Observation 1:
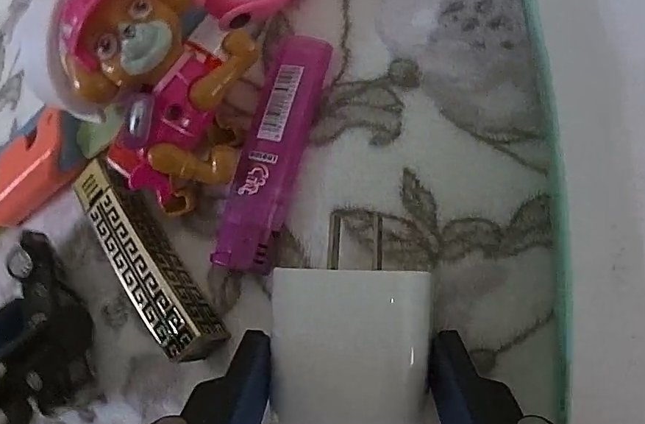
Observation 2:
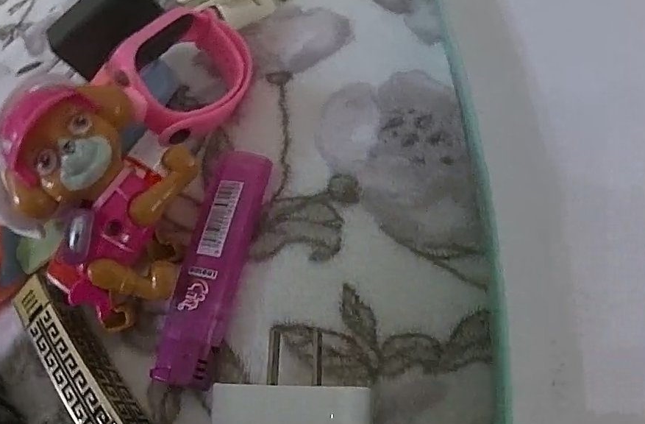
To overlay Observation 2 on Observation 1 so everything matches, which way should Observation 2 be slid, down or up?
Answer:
up
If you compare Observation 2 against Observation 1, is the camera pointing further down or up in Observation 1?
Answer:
down
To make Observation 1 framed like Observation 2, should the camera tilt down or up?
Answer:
up
